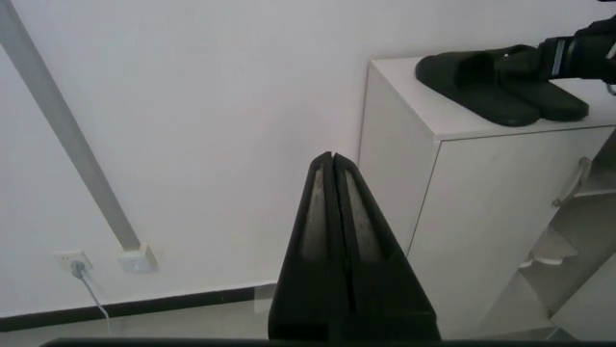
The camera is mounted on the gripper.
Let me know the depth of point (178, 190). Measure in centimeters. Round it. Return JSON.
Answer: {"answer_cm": 60}
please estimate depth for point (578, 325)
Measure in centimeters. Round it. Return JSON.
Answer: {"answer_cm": 64}
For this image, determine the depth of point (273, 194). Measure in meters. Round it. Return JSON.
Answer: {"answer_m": 0.64}
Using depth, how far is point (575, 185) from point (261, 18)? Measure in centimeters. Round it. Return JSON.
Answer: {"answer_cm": 47}
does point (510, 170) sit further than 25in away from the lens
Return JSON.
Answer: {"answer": false}
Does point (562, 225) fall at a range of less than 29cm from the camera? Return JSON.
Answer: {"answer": false}
